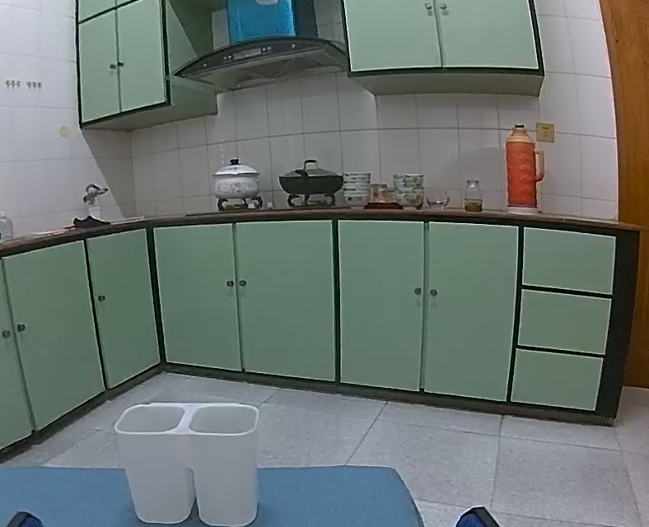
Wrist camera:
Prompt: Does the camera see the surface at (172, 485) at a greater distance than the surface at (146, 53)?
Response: No.

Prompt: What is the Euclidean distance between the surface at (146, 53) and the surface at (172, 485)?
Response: The distance is about 2.42m.

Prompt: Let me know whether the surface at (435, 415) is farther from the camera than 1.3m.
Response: Yes.

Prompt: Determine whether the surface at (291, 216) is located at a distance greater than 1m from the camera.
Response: Yes.

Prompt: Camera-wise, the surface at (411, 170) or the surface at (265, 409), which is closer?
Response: It's the surface at (265, 409).

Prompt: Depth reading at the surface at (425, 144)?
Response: Roughly 2.42m from the viewpoint.

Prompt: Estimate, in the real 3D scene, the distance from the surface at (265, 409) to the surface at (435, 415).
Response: Straight line: 0.69m.

